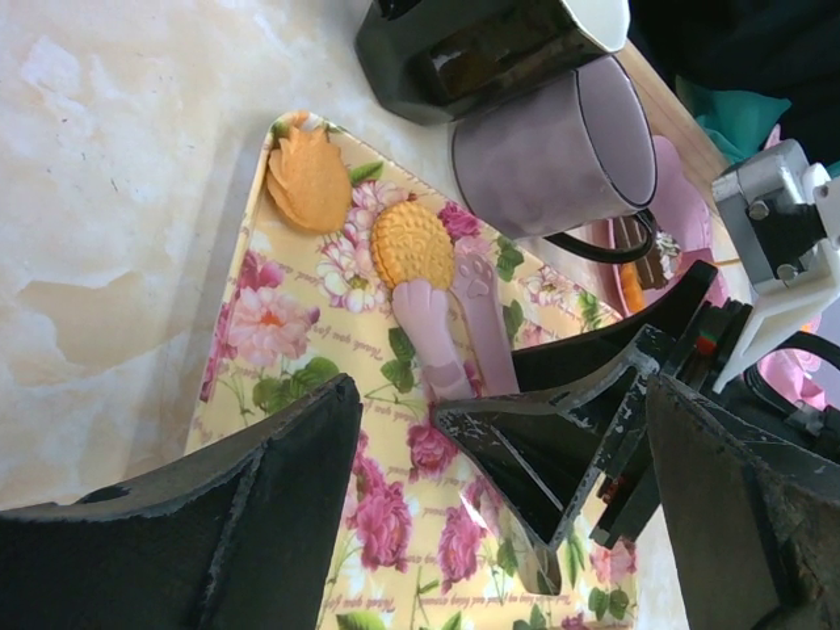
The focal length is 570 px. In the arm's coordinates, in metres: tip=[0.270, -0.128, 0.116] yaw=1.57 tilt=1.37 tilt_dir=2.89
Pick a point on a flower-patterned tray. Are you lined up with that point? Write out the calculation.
Flower-patterned tray: pixel (432, 570)
Spot straight below the gripper: (291, 432)
Offset right in the picture ≈ 0.077 m
Offset up in the picture ≈ -0.049 m
Picture right, in the arm's axes = (cos(yaw), sin(yaw)) = (cos(1.57), sin(1.57)) = (0.001, 1.000)
Picture up, in the arm's axes = (-sin(yaw), cos(yaw)) = (-1.000, 0.001)
Move = offset right * picture right + offset up * picture up = 0.077 * (0.001, 1.000) + (-0.049) * (-1.000, 0.001) = (0.049, 0.077) m
New position = tip + move = (0.270, -0.128) + (0.049, 0.077) = (0.319, -0.051) m
Length of the move = sqrt(0.049^2 + 0.077^2) = 0.091 m
Lined up (within 0.02 m)? 0.091 >= 0.02, so no
